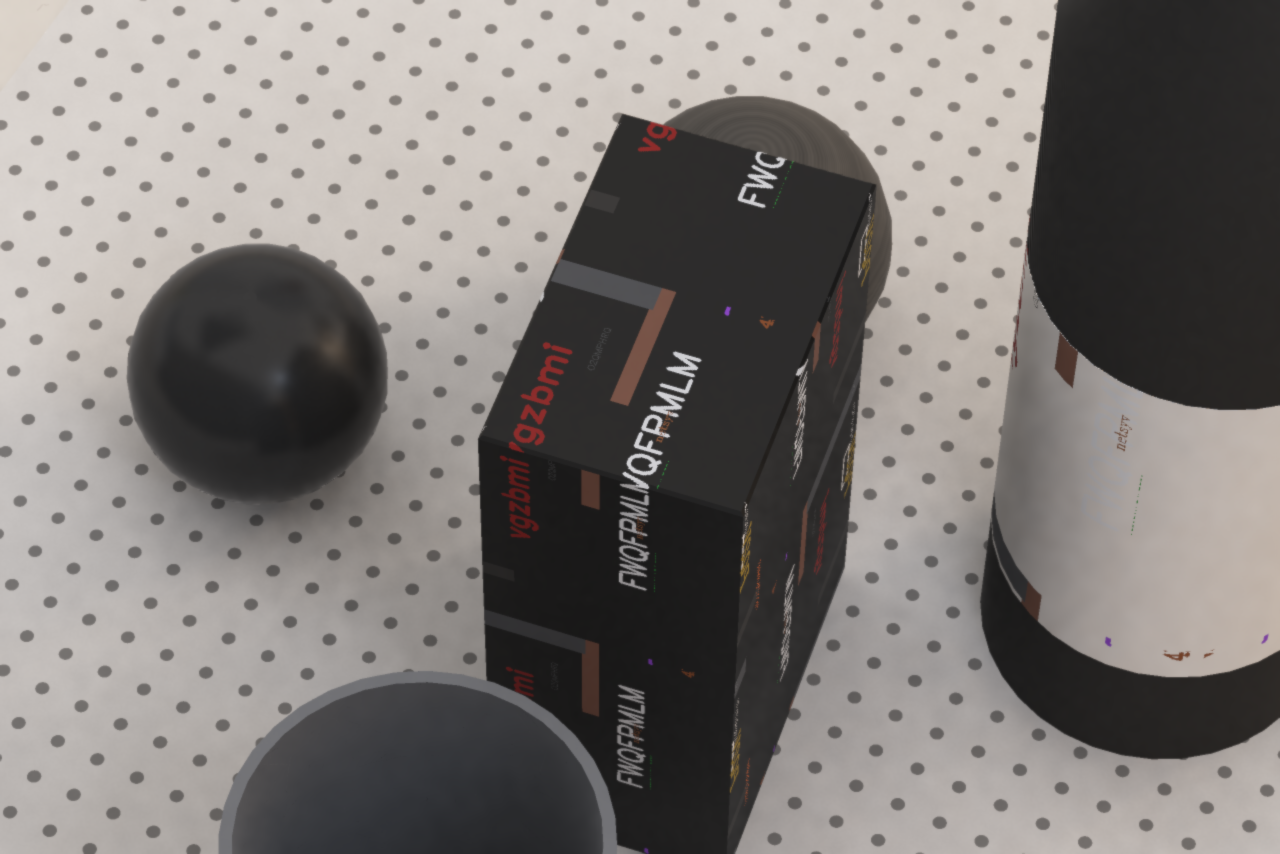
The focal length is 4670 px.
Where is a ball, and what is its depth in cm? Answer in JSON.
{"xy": [257, 373], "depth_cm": 116.3}
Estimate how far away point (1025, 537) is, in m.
1.130
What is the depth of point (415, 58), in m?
1.297
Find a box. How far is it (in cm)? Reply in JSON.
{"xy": [679, 471], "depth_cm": 102.3}
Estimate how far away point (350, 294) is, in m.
1.185
